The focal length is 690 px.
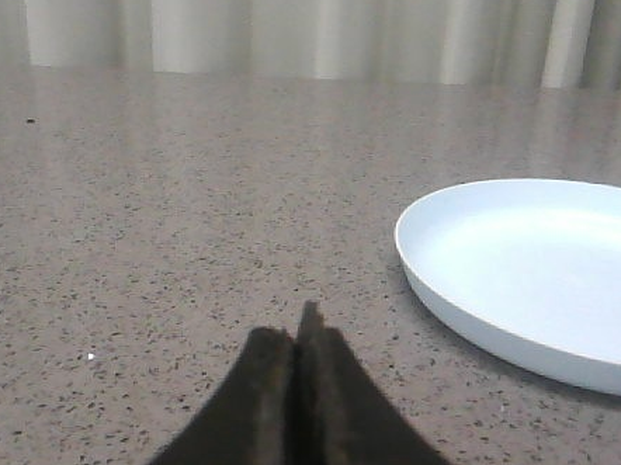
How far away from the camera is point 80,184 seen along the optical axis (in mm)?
426

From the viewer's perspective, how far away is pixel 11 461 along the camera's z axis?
21.2 cm

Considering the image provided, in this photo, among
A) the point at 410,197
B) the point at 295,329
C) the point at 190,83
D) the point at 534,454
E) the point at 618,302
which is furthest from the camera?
the point at 190,83

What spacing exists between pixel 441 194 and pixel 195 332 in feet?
0.54

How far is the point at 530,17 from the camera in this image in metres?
0.72

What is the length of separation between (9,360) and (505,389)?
184 mm

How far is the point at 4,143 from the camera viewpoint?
0.49 meters

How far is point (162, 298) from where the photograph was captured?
0.994 feet

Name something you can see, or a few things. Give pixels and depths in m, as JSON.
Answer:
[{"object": "plate", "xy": [579, 277], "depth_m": 0.337}]

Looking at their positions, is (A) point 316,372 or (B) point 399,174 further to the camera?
(B) point 399,174

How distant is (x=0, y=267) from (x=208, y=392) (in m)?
0.14

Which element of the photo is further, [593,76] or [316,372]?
[593,76]

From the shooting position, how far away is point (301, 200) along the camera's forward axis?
41.5cm

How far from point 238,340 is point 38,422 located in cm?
7.9

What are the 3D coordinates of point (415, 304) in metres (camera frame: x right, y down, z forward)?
(0.047, 0.032, 0.308)

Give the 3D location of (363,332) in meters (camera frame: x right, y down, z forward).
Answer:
(0.022, 0.041, 0.285)

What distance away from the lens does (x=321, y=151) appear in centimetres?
50.6

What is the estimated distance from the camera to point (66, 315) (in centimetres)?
28.8
